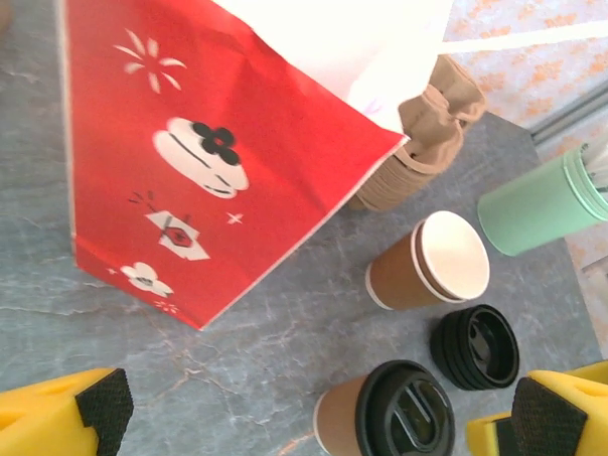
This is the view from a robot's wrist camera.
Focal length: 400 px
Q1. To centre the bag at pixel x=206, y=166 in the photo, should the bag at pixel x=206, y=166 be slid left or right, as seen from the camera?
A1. right

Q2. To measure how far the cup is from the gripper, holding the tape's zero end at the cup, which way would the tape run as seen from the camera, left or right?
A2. left

